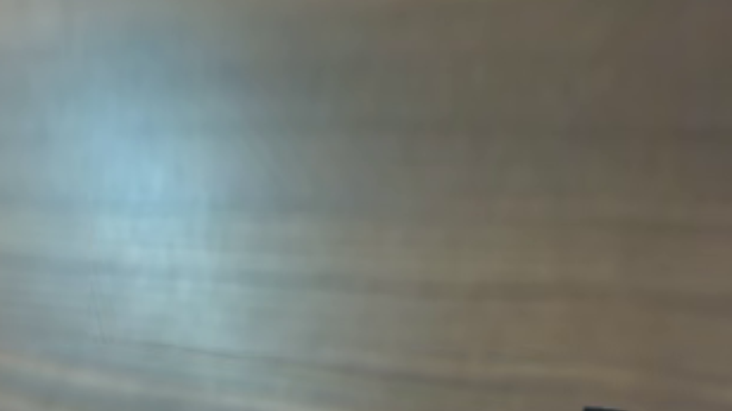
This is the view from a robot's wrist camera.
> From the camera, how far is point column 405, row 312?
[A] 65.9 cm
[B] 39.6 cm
[B] 39.6 cm
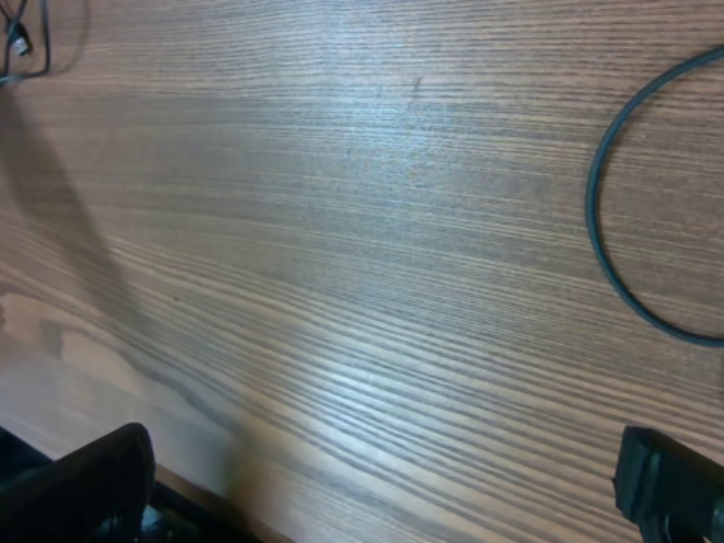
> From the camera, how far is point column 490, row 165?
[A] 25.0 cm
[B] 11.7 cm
[A] 25.0 cm
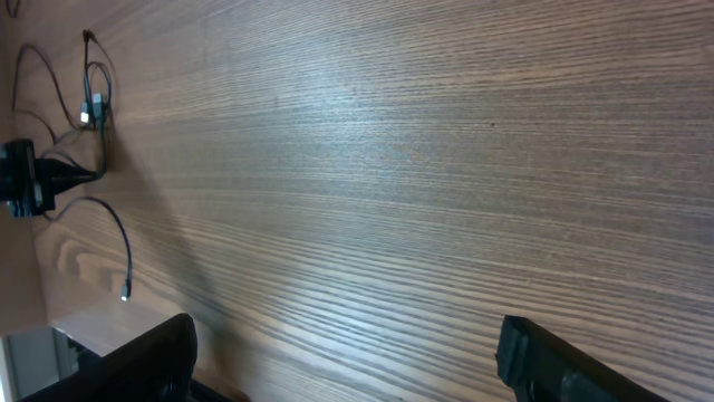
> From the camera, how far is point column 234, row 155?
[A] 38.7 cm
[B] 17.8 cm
[A] 38.7 cm
